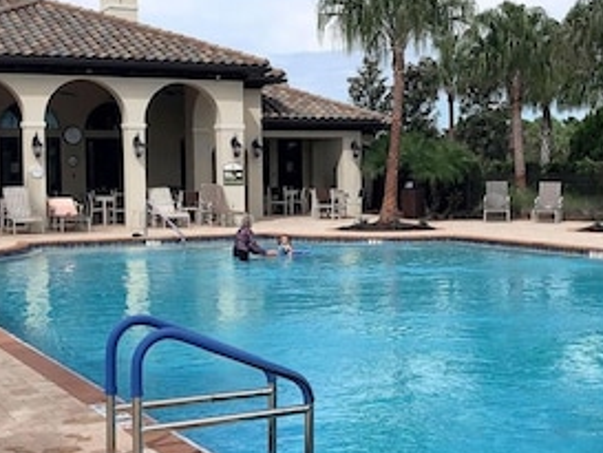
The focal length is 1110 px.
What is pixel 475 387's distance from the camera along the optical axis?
35.2 feet

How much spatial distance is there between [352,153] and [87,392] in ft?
84.6

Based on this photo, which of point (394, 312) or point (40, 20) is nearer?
point (394, 312)

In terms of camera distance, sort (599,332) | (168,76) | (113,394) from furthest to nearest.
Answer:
(168,76) > (599,332) > (113,394)

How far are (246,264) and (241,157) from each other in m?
9.22

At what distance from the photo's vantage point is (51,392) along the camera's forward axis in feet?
28.1

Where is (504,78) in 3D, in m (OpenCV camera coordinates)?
(6.33, -4.61, 34.36)

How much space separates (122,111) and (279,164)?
7579 mm

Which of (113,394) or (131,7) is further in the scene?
(131,7)

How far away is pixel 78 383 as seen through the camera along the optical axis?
883 cm

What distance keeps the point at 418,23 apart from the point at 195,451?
70.4 ft

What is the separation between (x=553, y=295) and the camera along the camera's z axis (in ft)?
54.9

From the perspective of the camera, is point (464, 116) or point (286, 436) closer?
point (286, 436)

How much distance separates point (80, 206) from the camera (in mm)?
30934

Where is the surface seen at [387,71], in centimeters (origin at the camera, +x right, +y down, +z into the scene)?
(459, -819, 5897)

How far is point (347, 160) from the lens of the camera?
111 feet

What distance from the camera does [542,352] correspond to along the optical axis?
12.3 meters

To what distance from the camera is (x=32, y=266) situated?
2101 cm

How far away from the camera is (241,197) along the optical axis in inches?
1181

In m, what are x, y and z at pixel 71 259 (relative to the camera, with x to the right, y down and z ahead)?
(-4.49, 0.65, 22.23)

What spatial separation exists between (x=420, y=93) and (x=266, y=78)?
24.9 metres

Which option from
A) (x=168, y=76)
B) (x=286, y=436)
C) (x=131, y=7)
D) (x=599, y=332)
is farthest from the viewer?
(x=131, y=7)

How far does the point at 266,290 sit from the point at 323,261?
14.7ft
